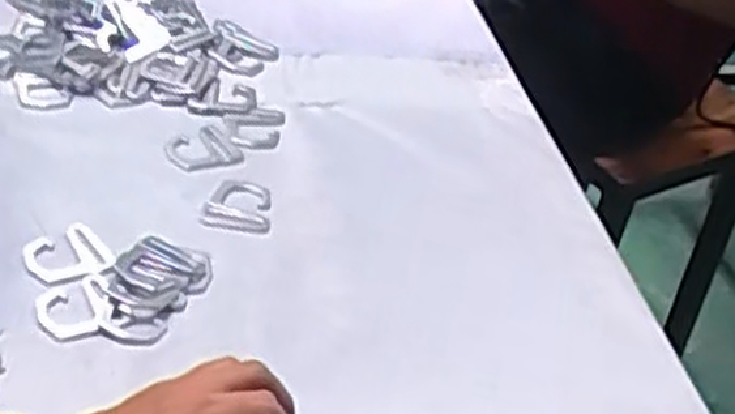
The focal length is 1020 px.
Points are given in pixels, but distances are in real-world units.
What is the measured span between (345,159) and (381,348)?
19.5 cm

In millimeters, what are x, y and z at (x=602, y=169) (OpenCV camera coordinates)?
(266, -43, 1154)

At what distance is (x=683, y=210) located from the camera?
2166 millimetres

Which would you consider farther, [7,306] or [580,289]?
[580,289]

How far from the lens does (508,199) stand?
78.6cm

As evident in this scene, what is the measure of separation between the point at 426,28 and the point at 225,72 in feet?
0.758

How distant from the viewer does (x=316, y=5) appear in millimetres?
1032

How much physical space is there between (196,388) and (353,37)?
1.814 feet

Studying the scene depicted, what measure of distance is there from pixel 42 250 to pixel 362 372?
22.5 cm

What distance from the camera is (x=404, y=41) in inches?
39.01

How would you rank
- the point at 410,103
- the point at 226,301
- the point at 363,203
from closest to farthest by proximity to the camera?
the point at 226,301, the point at 363,203, the point at 410,103

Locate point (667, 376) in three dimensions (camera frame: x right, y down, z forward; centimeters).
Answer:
(19.5, 11.0, 66.3)

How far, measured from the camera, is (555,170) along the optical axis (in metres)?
0.843

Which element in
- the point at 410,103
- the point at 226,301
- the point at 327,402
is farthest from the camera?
the point at 410,103

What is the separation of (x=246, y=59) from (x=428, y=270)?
28.7 centimetres

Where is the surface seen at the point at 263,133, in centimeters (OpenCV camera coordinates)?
(-8.2, -5.7, 80.3)

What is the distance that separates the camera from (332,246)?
72.0cm

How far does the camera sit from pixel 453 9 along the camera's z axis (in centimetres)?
103.6

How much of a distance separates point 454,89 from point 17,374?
492mm

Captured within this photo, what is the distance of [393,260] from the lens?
2.335 feet

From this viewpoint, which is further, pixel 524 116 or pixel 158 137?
pixel 524 116

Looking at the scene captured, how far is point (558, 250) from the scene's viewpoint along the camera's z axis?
2.458ft

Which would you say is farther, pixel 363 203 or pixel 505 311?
pixel 363 203
